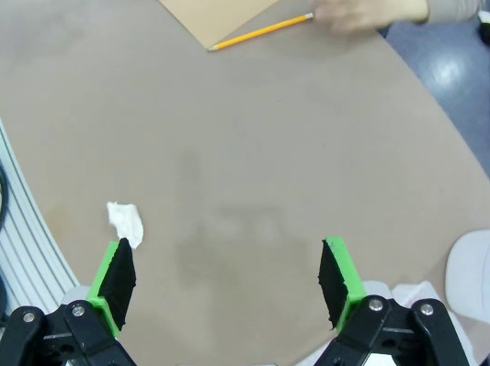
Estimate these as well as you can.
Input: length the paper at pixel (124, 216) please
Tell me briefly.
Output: Probably 0.062 m.
